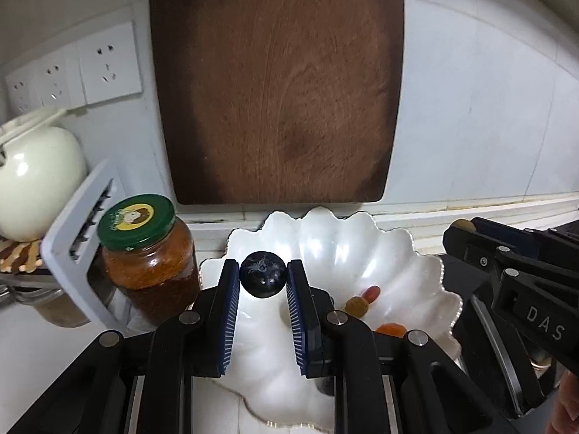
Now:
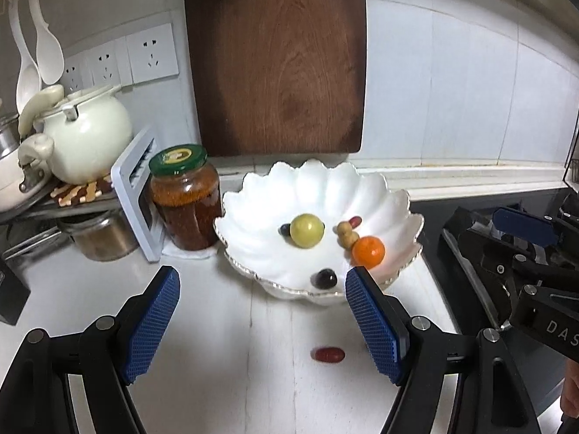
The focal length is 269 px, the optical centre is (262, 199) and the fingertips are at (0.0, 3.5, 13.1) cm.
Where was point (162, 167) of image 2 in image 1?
[112, 237]
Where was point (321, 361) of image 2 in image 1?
out of view
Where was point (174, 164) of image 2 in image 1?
[128, 232]
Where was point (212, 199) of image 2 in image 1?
[186, 272]
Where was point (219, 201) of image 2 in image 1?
[196, 273]
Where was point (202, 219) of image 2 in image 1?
[172, 300]
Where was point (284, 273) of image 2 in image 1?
[278, 372]
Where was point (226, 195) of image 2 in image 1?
[203, 265]
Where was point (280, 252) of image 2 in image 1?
[274, 338]
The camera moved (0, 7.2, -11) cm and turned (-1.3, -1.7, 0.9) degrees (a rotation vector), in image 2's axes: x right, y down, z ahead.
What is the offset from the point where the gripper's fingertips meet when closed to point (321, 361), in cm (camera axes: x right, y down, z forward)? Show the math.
In image 1: out of view, so can't triangulate
Estimated depth ≈ 24.3 cm
Right of the camera ≈ 6.3 cm
Down from the camera ≈ 17.3 cm
From the fingertips = (right, down, depth) - fingertips = (6.3, 17.3, 24.3) - (0.0, 3.5, 13.1) = (6.3, 13.8, 11.2) cm
Is that point where the fingertips would close? no
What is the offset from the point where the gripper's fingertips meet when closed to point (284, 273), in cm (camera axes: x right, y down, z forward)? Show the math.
In image 1: (278, 372)
Lens distortion: too large to triangulate
Estimated depth ≈ 34.7 cm
Right of the camera ≈ 2.9 cm
Down from the camera ≈ 9.9 cm
From the fingertips = (right, down, depth) - fingertips = (2.9, 9.9, 34.7) - (0.0, 3.5, 13.1) = (2.9, 6.4, 21.6) cm
Is that point where the fingertips would close? no
